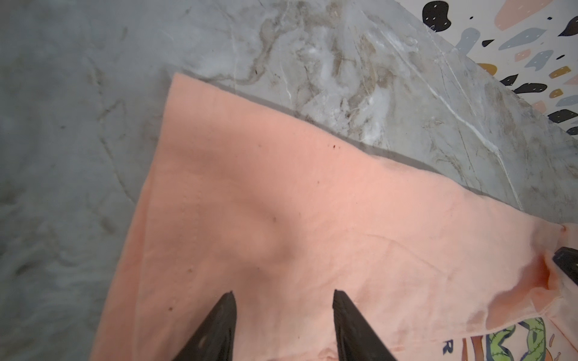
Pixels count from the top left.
Quick one: depth of the spot at (266,321), in centimetres?

10.9

Where along the depth axis is the spot at (88,109), counting from the camera, in centimetres?

9.2

Out of the spot at (498,25) and the spot at (125,37), which one is the farther away?

spot at (498,25)

Which is farther away in this picture, the spot at (141,60) or the spot at (363,84)?

spot at (363,84)

